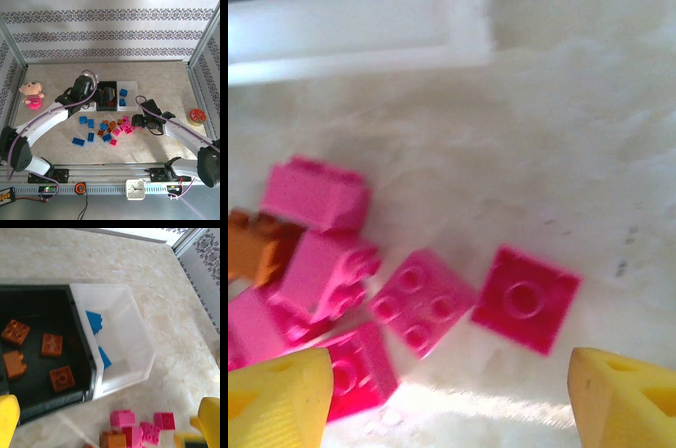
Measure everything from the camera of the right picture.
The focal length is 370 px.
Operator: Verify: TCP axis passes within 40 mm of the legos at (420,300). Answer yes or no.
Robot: yes
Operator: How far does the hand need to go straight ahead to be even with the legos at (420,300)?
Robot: around 4.7 cm
